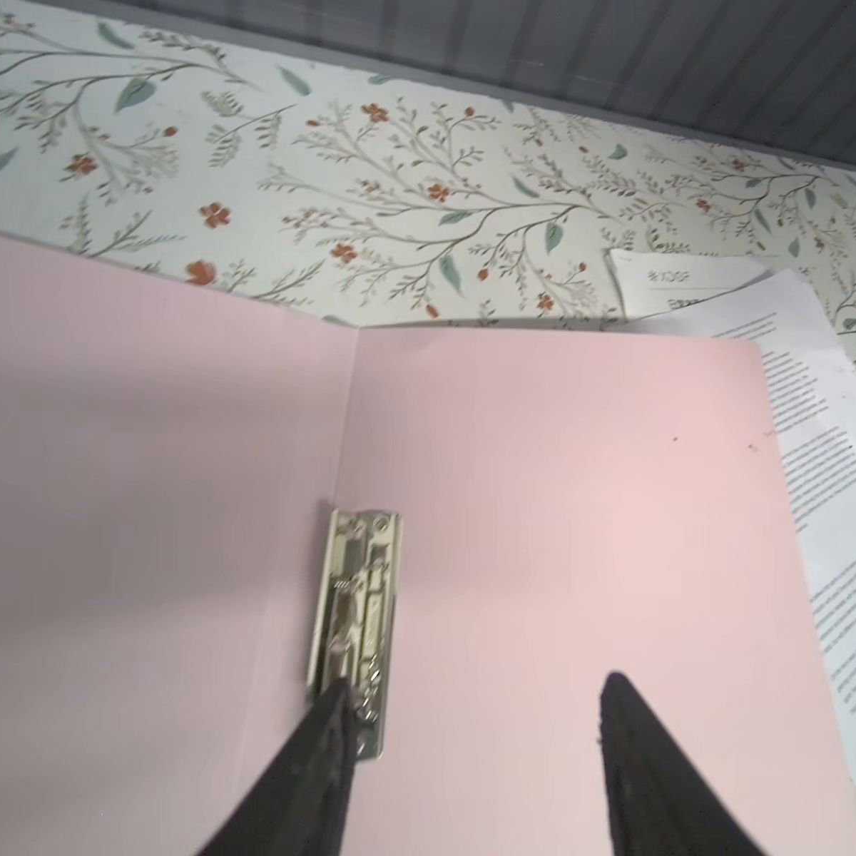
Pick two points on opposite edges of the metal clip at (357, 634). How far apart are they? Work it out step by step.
Actual span ≈ 3.5 cm
Edges: (314, 630), (390, 637)
Apparent span = √((390 − 314)² + (637 − 630)²) = 76 px
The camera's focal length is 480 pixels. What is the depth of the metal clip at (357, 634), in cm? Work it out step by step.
Depth = focal length × actual span ÷ apparent span = 480 × 3.5 ÷ 76 = 22.1 cm
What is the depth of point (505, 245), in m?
0.35
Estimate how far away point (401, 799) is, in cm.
20.7
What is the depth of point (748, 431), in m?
0.27
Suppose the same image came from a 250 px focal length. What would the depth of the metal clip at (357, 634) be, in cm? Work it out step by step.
Depth = focal length × actual span ÷ apparent span = 250 × 3.5 ÷ 76 = 11.5 cm
